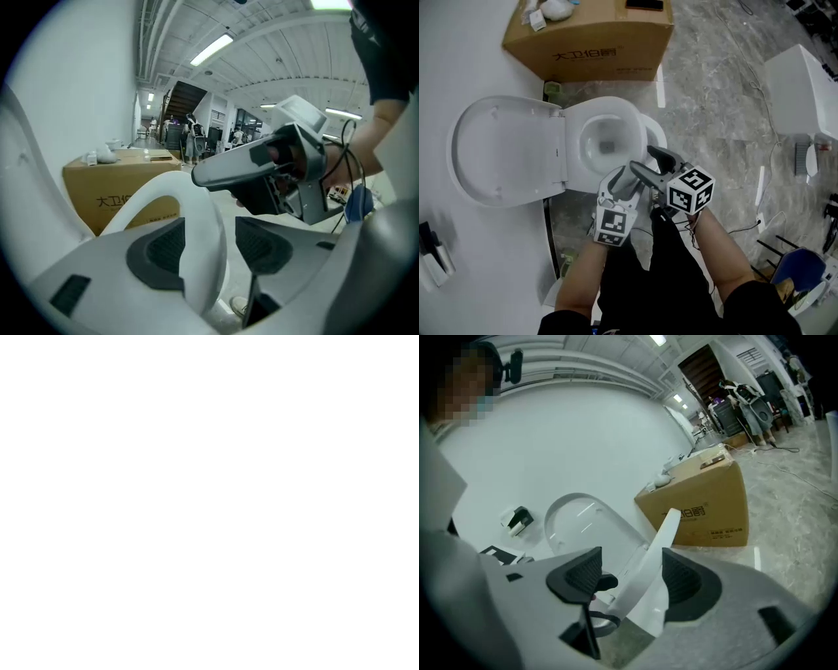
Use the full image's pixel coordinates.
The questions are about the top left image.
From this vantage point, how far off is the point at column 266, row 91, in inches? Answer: 107 inches.
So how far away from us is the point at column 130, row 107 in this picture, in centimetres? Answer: 229 centimetres.
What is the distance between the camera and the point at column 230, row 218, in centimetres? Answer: 113 centimetres.
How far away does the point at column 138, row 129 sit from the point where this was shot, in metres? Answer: 4.35 metres.
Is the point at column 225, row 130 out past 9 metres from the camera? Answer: No.
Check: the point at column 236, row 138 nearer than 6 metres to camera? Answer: Yes.
